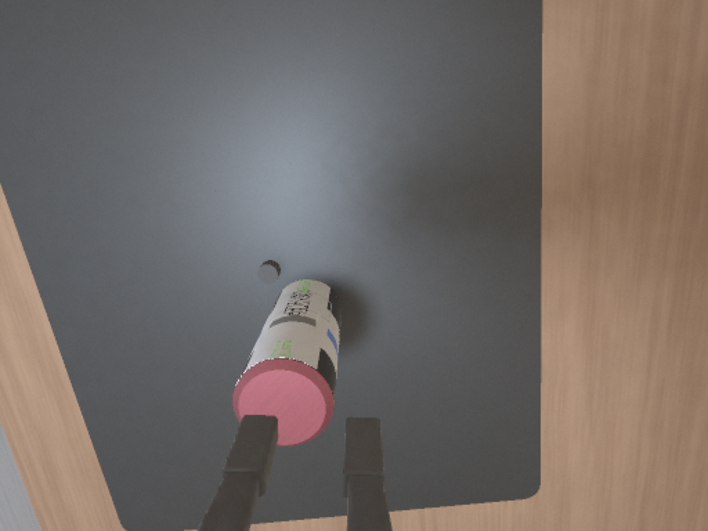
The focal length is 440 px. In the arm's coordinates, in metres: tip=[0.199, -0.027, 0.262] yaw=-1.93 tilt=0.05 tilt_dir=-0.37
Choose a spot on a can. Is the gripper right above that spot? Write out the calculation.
Can: pixel (295, 362)
Where the gripper would land: (340, 235)
Gap right in the picture ≈ -0.019 m
Gap up in the picture ≈ -0.036 m
Picture right, in the arm's axes = (cos(yaw), sin(yaw)) = (cos(-1.93), sin(-1.93)) = (-0.352, -0.936)
Picture up, in the arm's axes = (-sin(yaw), cos(yaw)) = (0.936, -0.352)
Move = gap right × picture right + gap up × picture up = -0.019 × (-0.352, -0.936) + (-0.036) × (0.936, -0.352) = (-0.027, 0.030) m
New position = tip + move = (0.199, -0.027) + (-0.027, 0.030) = (0.172, 0.003) m
Distance to move = √((-0.027)² + 0.030²) = 0.040 m
Lined up (within 0.02 m)? 0.040 ≥ 0.02, so no
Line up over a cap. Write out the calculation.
Cap: pixel (268, 271)
Where the gripper would land: (340, 235)
Gap right in the picture ≈ -0.054 m
Gap up in the picture ≈ -0.027 m
Picture right, in the arm's axes = (cos(yaw), sin(yaw)) = (cos(-1.93), sin(-1.93)) = (-0.352, -0.936)
Picture up, in the arm's axes = (-sin(yaw), cos(yaw)) = (0.936, -0.352)
Move = gap right × picture right + gap up × picture up = -0.054 × (-0.352, -0.936) + (-0.027) × (0.936, -0.352) = (-0.006, 0.060) m
New position = tip + move = (0.199, -0.027) + (-0.006, 0.060) = (0.193, 0.033) m
Distance to move = √((-0.006)² + 0.060²) = 0.060 m
Lined up before the move (within 0.02 m)? 0.060 ≥ 0.02, so no
